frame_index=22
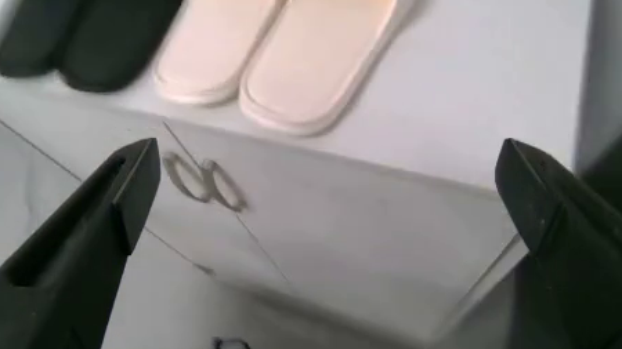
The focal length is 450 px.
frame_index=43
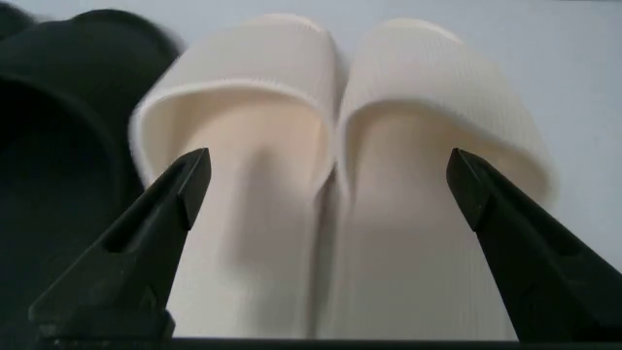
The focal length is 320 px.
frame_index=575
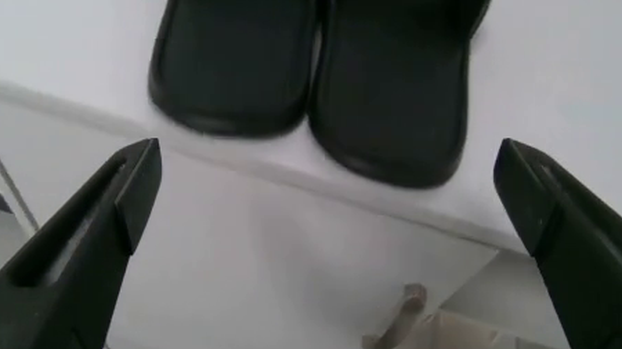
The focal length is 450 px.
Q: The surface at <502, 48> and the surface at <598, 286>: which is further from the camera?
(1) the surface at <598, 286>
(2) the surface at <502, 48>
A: 2
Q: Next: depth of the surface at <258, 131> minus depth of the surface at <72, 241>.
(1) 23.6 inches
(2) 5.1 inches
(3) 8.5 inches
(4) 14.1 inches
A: 2
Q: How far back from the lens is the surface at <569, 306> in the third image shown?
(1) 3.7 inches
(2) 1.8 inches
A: 1
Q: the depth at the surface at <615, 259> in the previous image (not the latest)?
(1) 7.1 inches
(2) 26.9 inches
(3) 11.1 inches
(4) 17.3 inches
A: 1
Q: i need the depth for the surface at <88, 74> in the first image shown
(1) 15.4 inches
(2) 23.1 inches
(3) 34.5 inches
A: 1
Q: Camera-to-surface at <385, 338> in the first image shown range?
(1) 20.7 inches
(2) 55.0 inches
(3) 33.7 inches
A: 3
